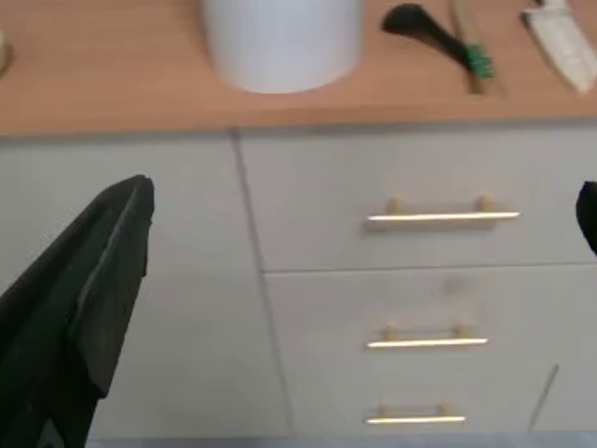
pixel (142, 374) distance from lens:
795 millimetres
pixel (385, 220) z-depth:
543 millimetres
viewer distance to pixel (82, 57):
533 millimetres
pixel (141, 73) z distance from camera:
503 millimetres
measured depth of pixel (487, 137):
476 millimetres
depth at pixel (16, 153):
513 millimetres
